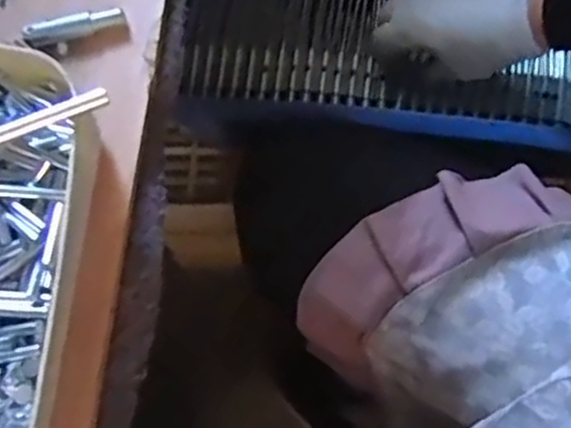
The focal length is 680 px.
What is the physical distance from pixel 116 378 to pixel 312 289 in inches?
6.98

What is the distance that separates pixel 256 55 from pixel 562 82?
0.813ft

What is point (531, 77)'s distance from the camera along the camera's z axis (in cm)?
53.6

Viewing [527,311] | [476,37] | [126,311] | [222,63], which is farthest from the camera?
[222,63]

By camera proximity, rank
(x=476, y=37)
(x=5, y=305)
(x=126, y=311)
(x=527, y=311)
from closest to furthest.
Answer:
(x=5, y=305) < (x=126, y=311) < (x=527, y=311) < (x=476, y=37)

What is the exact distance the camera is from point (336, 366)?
535mm

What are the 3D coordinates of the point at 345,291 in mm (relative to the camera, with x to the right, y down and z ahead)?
(39, 51, 447)

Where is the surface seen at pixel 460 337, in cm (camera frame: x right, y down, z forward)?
(10.8, 7.7, 42.4)

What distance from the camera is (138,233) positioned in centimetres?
31.9

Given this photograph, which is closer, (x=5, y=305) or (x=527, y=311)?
(x=5, y=305)

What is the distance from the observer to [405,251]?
43.2cm

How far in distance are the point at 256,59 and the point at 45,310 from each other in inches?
14.18

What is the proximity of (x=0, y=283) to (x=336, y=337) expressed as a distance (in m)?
0.29

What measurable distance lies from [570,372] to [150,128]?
0.28 m

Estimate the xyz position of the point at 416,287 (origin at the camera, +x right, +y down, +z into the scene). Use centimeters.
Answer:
(8.2, 4.6, 43.0)

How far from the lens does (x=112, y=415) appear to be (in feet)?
1.01

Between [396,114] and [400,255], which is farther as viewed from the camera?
[396,114]

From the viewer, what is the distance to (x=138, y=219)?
32.2 cm

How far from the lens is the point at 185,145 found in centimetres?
68.7

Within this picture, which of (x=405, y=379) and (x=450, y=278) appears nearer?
(x=450, y=278)

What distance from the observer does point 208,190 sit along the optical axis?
66.9cm

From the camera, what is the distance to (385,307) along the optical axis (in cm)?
44.3

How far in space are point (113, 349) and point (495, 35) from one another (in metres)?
0.32
